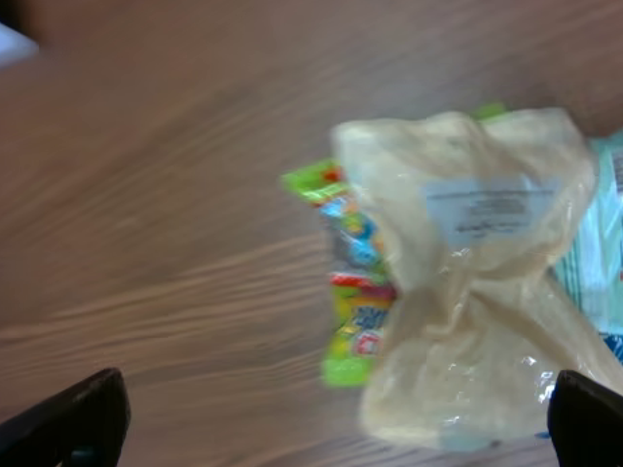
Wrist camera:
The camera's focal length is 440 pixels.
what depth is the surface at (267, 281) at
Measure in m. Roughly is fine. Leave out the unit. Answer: 0.34
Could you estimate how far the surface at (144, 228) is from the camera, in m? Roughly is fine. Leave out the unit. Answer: 0.36
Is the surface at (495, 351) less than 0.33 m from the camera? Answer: Yes.
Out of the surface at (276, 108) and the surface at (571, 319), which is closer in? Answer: surface at (571, 319)
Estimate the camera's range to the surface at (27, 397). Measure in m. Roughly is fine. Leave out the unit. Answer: 0.42
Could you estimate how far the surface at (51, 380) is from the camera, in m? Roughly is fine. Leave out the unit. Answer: 0.41
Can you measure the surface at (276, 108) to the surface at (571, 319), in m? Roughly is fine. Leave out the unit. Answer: 0.23
